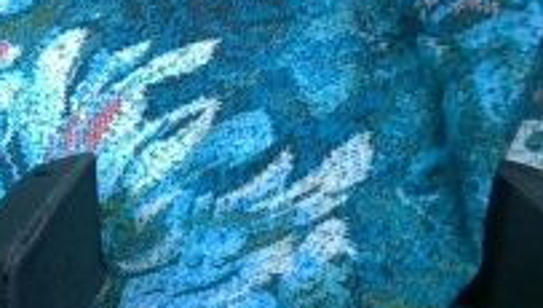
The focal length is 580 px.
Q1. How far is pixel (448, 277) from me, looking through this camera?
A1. Around 80mm.

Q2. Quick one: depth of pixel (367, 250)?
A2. Around 82mm.

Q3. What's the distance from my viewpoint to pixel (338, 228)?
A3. Around 84mm.

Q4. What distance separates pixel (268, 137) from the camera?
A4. Around 94mm.

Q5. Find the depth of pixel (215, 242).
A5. Around 91mm.

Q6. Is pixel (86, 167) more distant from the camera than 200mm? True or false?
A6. False.

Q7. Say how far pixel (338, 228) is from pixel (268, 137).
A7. Around 19mm.

